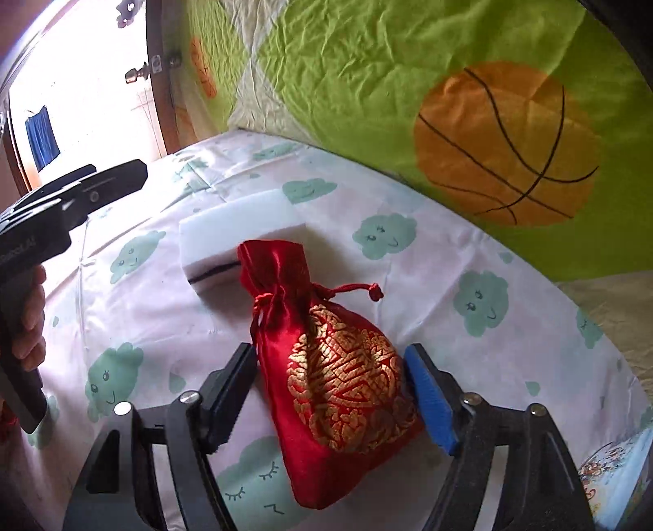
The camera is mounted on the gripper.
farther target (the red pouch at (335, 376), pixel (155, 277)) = pixel (155, 277)
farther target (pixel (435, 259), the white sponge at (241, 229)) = pixel (435, 259)
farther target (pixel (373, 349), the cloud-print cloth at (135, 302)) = cloud-print cloth at (135, 302)
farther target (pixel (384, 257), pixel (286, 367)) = pixel (384, 257)
